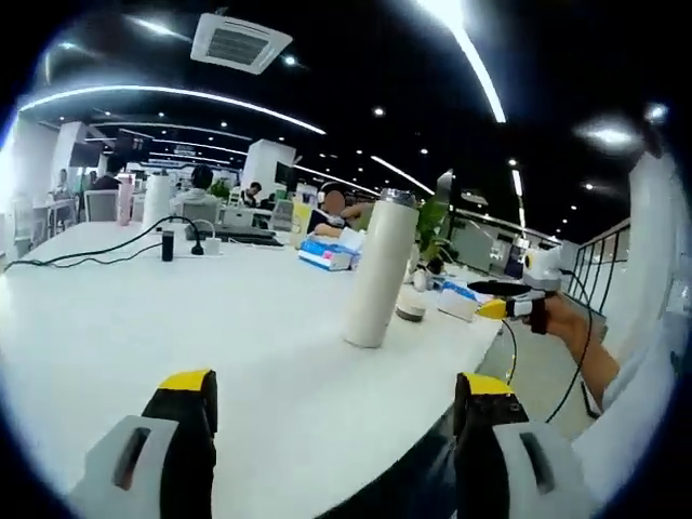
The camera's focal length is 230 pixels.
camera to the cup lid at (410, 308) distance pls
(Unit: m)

Maybe 0.427 meters.

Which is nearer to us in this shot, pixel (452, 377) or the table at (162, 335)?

Should be the table at (162, 335).

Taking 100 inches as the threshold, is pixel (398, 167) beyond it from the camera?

yep

